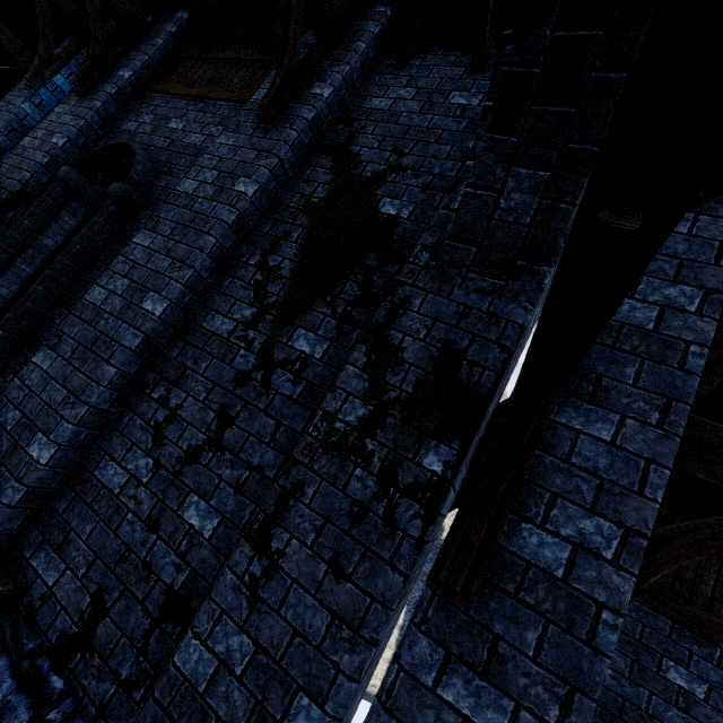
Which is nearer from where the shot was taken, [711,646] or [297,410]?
[297,410]

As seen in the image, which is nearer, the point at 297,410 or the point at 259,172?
the point at 297,410

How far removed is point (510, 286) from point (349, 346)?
1268 mm

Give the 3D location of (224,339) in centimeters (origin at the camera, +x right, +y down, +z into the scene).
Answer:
(-126, -20, 331)

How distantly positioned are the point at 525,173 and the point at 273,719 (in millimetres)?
3500

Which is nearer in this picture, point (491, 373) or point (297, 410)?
point (491, 373)

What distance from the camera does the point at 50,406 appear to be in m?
3.13

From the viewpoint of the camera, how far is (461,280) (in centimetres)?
257

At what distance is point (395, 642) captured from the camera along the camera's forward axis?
22.4m

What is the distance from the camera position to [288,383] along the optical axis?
295 cm

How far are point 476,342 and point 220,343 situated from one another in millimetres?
2238

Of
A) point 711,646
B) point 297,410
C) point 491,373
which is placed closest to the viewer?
point 491,373

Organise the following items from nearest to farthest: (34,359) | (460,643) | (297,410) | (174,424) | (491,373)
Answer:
(460,643), (491,373), (297,410), (174,424), (34,359)

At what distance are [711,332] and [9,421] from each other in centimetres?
524

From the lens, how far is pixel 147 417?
3.18 m

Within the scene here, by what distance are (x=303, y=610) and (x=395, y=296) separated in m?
2.06

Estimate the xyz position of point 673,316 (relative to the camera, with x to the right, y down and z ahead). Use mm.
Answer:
(1834, -262, 2123)

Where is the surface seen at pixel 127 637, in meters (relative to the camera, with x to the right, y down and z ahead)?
(-1.60, 1.89, 2.47)

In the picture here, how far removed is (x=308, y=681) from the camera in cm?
187

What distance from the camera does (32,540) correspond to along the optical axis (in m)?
2.98

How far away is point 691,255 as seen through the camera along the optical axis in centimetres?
224

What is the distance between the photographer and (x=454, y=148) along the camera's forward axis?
11.6 feet

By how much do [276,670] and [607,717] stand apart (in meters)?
4.17
